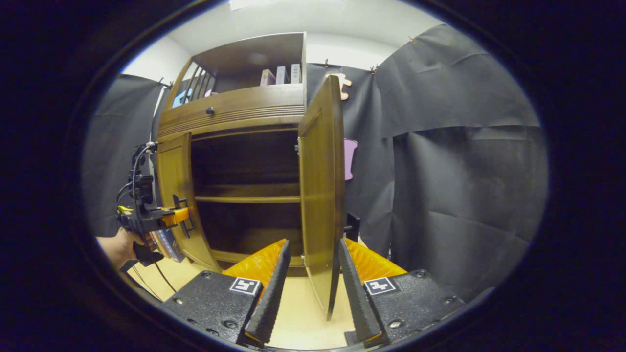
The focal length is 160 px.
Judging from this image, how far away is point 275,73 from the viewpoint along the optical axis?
0.621 meters

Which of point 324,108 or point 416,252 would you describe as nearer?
point 324,108

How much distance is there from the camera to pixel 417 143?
61.0 centimetres

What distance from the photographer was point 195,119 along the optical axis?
32.8cm

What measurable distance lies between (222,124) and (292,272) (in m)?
0.635

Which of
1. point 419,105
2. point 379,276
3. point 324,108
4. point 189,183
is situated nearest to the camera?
point 379,276

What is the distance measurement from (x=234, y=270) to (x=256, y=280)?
0.090ft

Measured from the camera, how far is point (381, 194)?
1.030 metres

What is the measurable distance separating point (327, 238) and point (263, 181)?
0.575 meters

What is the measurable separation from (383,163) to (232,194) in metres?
0.940

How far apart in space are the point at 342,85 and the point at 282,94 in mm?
822

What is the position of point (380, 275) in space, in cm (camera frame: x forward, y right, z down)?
(7.7, 4.3, 6.9)

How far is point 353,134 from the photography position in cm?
96.3

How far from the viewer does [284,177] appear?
0.690m

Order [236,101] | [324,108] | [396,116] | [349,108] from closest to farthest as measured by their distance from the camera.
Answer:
[324,108], [236,101], [396,116], [349,108]

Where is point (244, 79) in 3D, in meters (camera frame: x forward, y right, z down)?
(0.653, -0.395, -0.646)

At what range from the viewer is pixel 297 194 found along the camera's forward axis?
18.55 inches

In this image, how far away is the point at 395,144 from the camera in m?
0.881

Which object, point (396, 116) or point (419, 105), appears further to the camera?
point (396, 116)

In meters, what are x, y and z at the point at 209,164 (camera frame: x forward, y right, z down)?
(0.642, -0.516, -0.087)

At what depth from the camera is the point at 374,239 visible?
3.430ft

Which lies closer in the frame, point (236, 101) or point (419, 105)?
point (236, 101)

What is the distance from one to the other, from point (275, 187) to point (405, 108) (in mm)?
802
